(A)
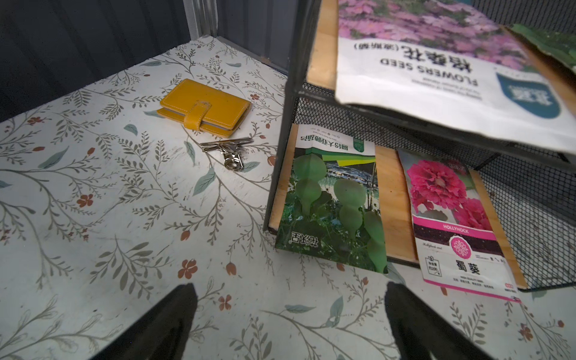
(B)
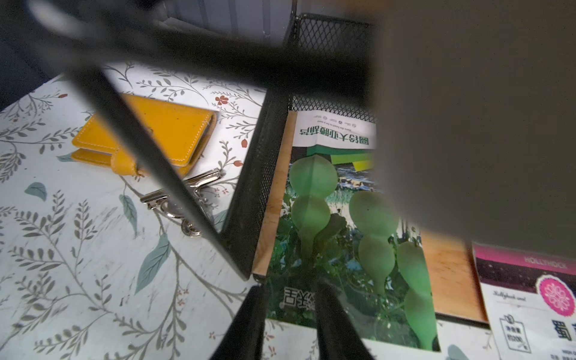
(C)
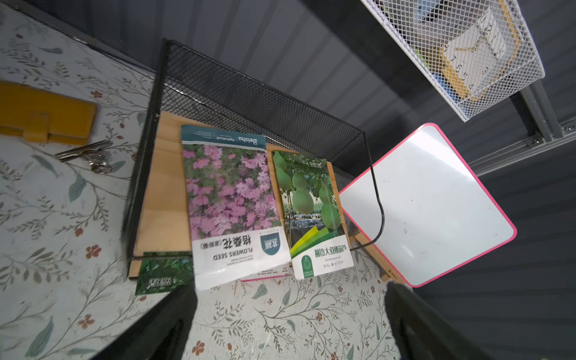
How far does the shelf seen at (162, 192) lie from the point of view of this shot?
0.203 m
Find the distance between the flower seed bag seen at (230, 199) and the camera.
0.235 m
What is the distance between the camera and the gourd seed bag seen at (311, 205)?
0.314 m
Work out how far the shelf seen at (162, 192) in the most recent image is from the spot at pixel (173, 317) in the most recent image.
0.151 m
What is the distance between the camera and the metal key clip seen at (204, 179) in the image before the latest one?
0.185 m
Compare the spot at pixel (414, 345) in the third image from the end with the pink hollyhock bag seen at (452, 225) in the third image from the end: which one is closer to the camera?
The spot at pixel (414, 345) in the third image from the end
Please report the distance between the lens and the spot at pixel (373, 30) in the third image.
0.382 m
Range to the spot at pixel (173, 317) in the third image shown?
0.080 m
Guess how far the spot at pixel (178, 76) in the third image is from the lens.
0.474 m
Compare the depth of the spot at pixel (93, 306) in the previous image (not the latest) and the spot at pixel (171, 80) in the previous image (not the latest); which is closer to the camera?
The spot at pixel (93, 306) in the previous image (not the latest)
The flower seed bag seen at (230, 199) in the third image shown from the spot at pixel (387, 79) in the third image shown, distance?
0.438 m
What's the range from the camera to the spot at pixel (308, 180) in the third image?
0.332 m
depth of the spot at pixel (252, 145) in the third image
0.288 m
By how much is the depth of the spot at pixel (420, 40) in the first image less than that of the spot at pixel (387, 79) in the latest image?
0.357 m
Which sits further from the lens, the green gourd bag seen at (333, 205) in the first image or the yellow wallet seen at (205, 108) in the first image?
The yellow wallet
